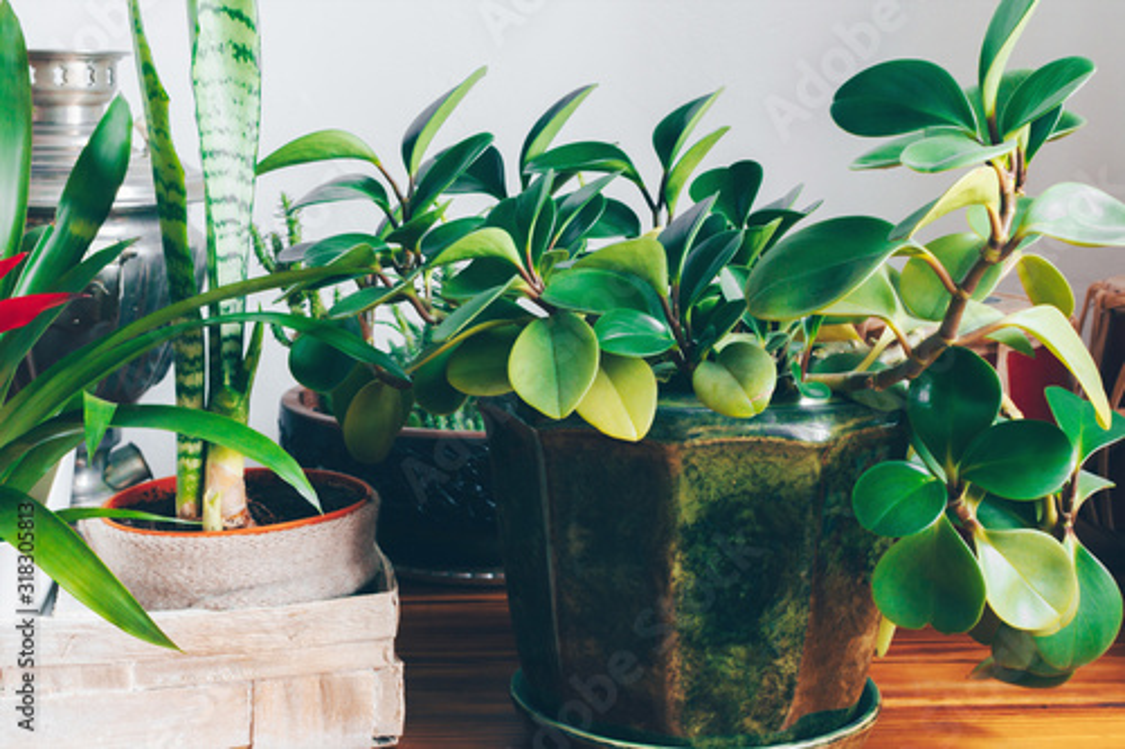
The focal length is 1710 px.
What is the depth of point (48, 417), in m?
0.83
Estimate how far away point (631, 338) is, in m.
0.73
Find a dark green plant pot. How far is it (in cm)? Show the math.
Location: (691, 572)
Edge pixels: (507, 554), (867, 585)
Apparent size = √((867 − 507)² + (585 − 554)²) = 361 px
True size ≈ 16.5 cm
Distance from the camera = focal length × true size / apparent size = 1710 × 16.5 / 361 = 78.2 cm
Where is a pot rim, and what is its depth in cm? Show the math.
Location: (239, 531)
Edge pixels: (100, 518), (374, 498)
Apparent size = √((374 − 100)² + (518 − 498)²) = 275 px
True size ≈ 14.0 cm
Distance from the camera = focal length × true size / apparent size = 1710 × 14.0 / 275 = 87.1 cm
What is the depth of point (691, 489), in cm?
75.7
